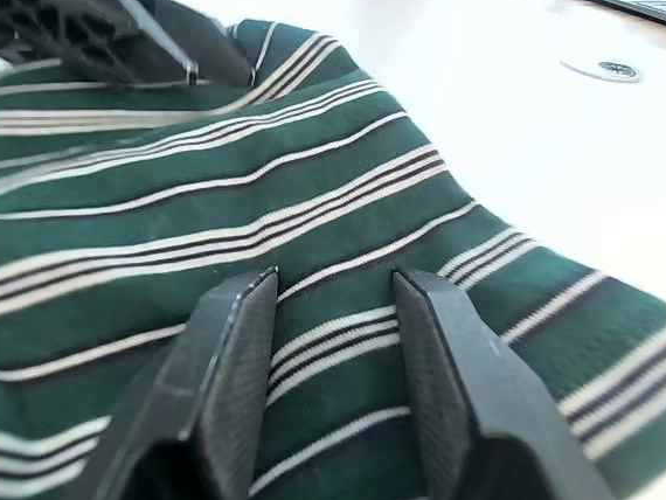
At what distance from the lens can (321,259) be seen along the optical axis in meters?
0.106

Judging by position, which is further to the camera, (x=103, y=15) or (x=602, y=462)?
(x=103, y=15)

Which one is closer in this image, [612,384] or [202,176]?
[612,384]

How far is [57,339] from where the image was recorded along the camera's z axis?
83 millimetres

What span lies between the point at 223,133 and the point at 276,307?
80 millimetres

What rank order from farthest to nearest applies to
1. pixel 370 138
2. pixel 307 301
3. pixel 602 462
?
pixel 370 138 → pixel 307 301 → pixel 602 462

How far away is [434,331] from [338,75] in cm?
13.0

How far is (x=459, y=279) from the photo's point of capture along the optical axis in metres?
0.102

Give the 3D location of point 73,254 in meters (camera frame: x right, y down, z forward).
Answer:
(-0.072, 0.001, 0.097)

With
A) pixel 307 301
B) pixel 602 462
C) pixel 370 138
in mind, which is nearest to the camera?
pixel 602 462

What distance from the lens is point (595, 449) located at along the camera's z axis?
0.070 meters

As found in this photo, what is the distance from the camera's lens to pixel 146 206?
11.6 centimetres

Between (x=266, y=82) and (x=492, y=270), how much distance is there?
0.415 ft

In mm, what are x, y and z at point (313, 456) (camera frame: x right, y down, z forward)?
(-4, 46, 76)

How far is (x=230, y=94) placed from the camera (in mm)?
161

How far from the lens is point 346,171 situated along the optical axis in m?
0.127

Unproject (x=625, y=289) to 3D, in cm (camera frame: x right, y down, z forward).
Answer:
(7.2, 1.0, 8.8)

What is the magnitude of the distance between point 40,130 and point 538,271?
0.182m

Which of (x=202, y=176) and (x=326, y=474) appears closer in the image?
(x=326, y=474)

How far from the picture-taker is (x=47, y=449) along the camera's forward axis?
0.236 feet

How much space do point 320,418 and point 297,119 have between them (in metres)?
0.110

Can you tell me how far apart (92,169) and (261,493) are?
117mm

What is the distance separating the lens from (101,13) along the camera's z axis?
13.0cm
